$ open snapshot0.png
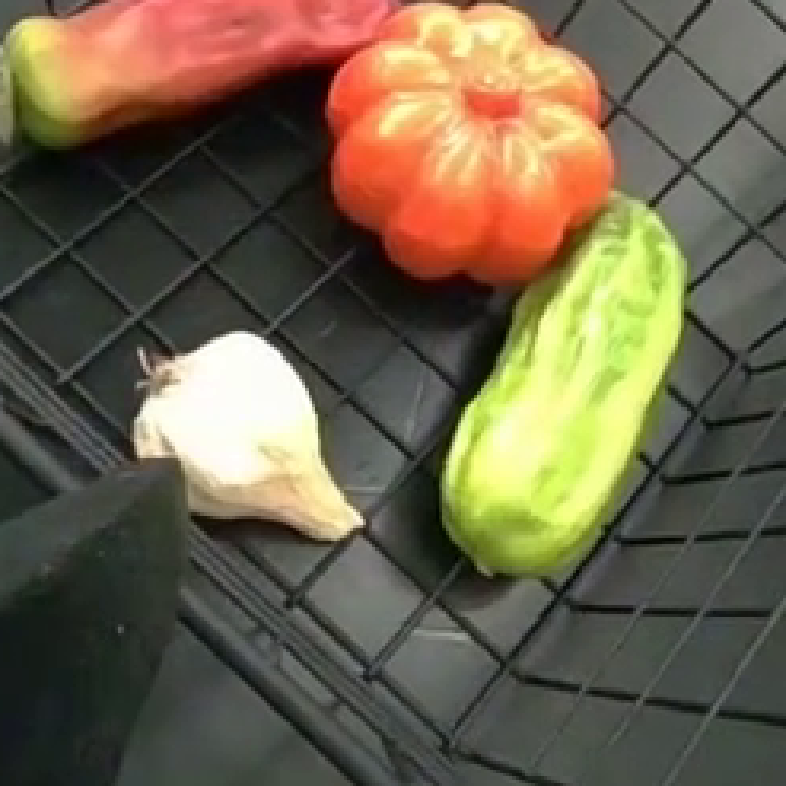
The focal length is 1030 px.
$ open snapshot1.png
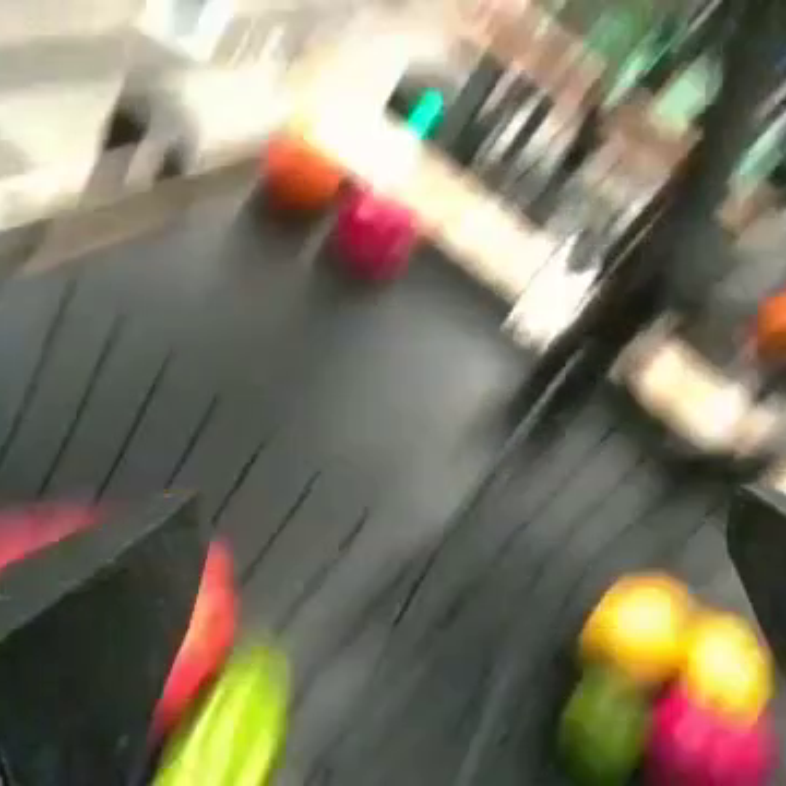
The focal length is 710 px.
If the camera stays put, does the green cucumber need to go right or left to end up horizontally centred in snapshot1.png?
Right

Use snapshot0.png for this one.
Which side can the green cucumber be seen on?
Right

